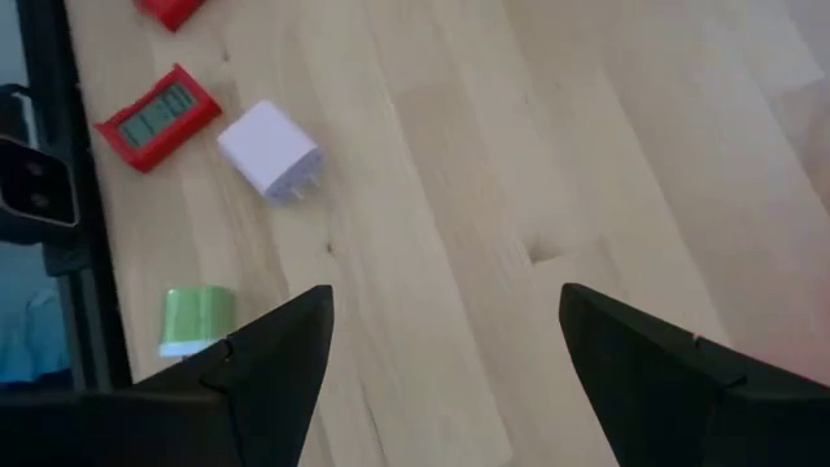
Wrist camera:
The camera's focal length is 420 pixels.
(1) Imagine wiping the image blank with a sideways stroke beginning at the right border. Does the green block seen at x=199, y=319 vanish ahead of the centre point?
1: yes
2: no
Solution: 2
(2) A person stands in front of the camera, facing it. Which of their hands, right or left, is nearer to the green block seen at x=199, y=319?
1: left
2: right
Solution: 2
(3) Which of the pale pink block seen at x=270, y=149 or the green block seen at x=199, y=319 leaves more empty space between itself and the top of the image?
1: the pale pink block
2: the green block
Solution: 2
